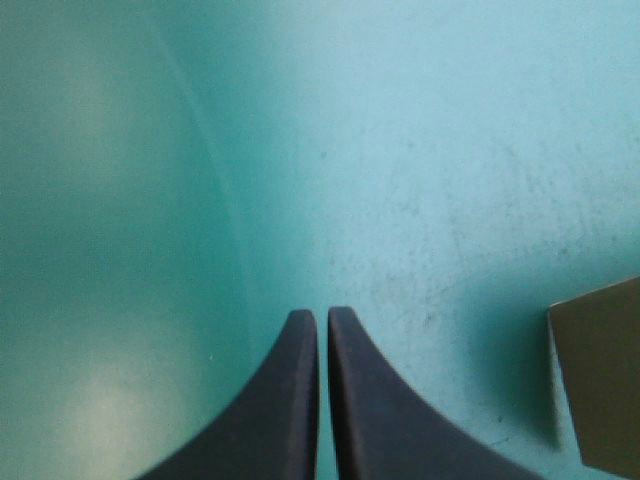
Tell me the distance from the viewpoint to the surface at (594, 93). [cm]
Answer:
It's roughly 39.8 cm from the lens.
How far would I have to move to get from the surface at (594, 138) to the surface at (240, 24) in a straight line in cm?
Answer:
Somewhere around 29.2 cm.
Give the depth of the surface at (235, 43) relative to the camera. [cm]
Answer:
Its depth is about 39.4 cm.
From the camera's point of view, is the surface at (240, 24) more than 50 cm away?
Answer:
No.
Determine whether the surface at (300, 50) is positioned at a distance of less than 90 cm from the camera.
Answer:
Yes.
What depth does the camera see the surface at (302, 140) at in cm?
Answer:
Somewhere near 37.7 cm.
